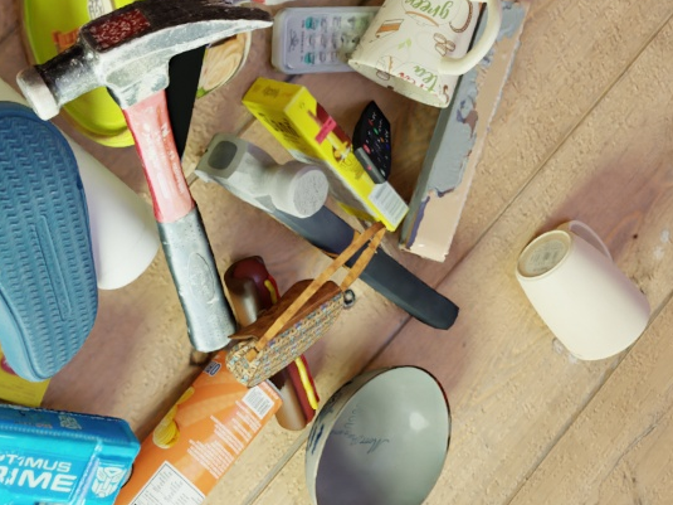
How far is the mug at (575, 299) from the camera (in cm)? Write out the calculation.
Opposite edges: (537, 236), (626, 349)
Physical span parallel to the image plane ≈ 13.2 cm
Span in pixels = √((626 − 537)² + (349 − 236)²) = 144 px
Focal length ≈ 1150 px
Distance = focal length × physical span ÷ span in pixels = 1150 × 13.2 ÷ 144 = 105.4 cm
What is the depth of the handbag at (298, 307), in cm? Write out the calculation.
Opposite edges: (224, 367), (385, 232)
Physical span parallel to the image plane ≈ 14.4 cm
Span in pixels = √((385 − 224)² + (367 − 232)²) = 210 px
Distance = focal length × physical span ÷ span in pixels = 1150 × 14.4 ÷ 210 = 78.9 cm
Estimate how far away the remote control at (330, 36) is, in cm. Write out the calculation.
Opposite edges: (274, 17), (374, 17)
Physical span parallel to the image plane ≈ 7.7 cm
Span in pixels = 374 − 274 = 100 px
Distance = focal length × physical span ÷ span in pixels = 1150 × 7.7 ÷ 100 = 88.5 cm
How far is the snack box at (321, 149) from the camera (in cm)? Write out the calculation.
Opposite edges: (256, 79), (400, 224)
Physical span parallel to the image plane ≈ 15.6 cm
Span in pixels = √((400 − 256)² + (224 − 79)²) = 204 px
Distance = focal length × physical span ÷ span in pixels = 1150 × 15.6 ÷ 204 = 87.9 cm
